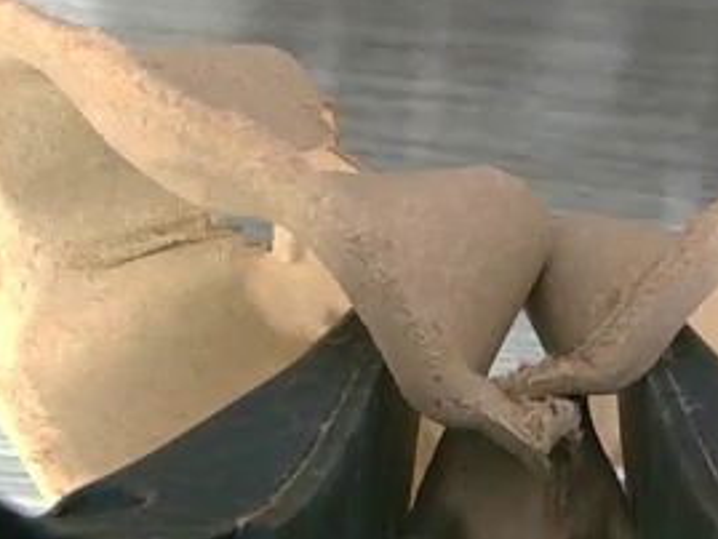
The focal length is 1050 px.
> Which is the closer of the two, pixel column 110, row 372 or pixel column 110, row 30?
pixel column 110, row 372
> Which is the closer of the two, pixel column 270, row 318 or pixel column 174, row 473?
pixel column 174, row 473
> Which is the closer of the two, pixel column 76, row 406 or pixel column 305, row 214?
pixel column 305, row 214
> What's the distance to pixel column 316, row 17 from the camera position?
209 millimetres
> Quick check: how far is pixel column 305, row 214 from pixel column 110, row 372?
59 millimetres
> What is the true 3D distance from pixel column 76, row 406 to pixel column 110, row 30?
90 millimetres
